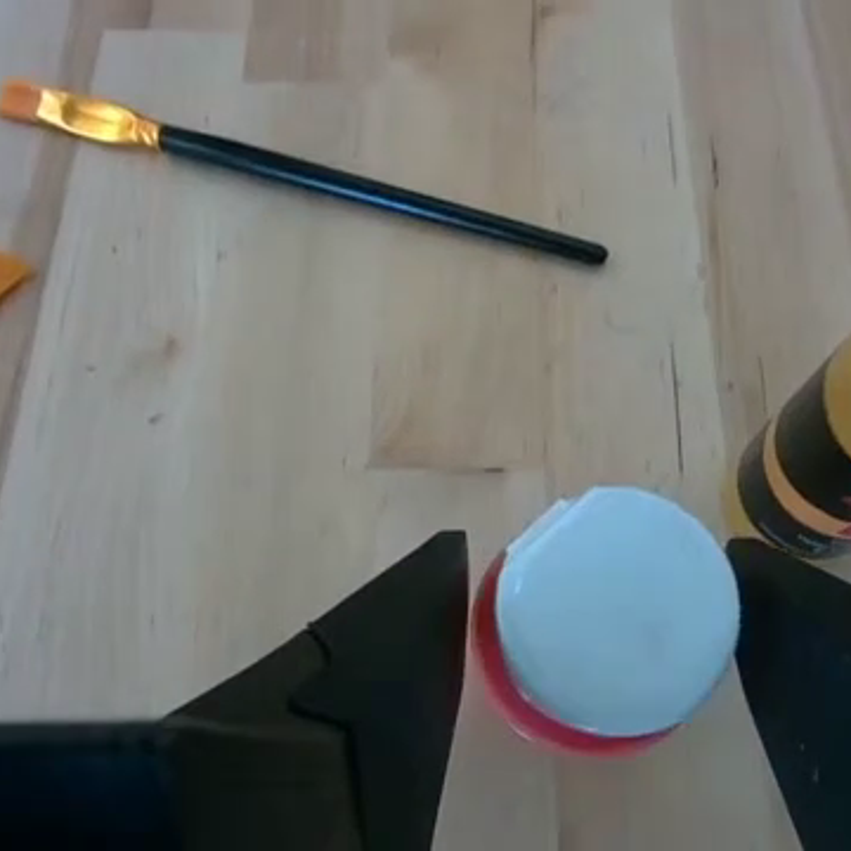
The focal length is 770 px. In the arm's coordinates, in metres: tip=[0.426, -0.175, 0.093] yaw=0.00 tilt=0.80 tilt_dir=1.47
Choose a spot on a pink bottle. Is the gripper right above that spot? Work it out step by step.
Pink bottle: at (603, 618)
Spot straight below the gripper: (600, 568)
Error right in the image ≈ -0.003 m
Error up in the image ≈ -0.012 m
Image right, in the arm's axes = (cos(yaw), sin(yaw)) = (cos(0.00), sin(0.00)) = (1.000, 0.000)
Image up, in the arm's axes = (-sin(yaw), cos(yaw)) = (0.000, 1.000)
Move = error right · image right + error up · image up = -0.003 · (1.000, 0.000) + (-0.012) · (0.000, 1.000) = (-0.003, -0.012) m
Goal = tip + move = (0.426, -0.175) + (-0.003, -0.012) = (0.423, -0.187) m
Distance to move = √((-0.003)² + (-0.012)²) = 0.012 m
Lined up (within 0.02 m)? 0.012 < 0.02, so yes
